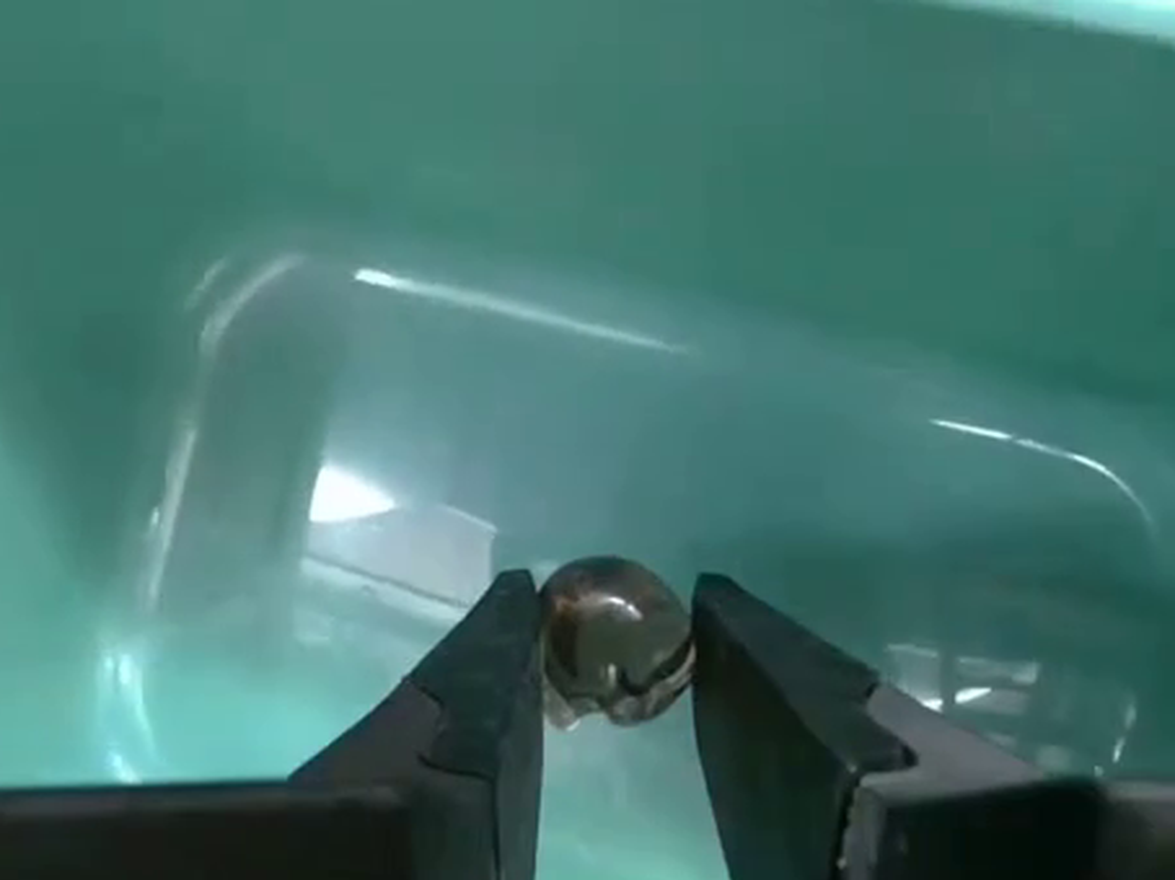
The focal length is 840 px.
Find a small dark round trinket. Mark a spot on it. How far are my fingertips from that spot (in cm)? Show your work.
Where the fingertips would meet: at (632, 607), depth ≈ 10.9 cm
Small dark round trinket: at (612, 643), depth ≈ 10.0 cm
Ahead = object depth - fingertip depth = 10.0 - 10.9 = -0.9 cm
Right of the fingertips ≈ -0.3 cm
Down from the fingertips ≈ 0.3 cm
Total distance = √(ahead² + right² + down²) = √((-0.9)² + (-0.3)² + 0.3²) = 1.0 cm
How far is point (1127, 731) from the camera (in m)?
0.122
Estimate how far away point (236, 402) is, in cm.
15.2
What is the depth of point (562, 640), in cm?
10.1
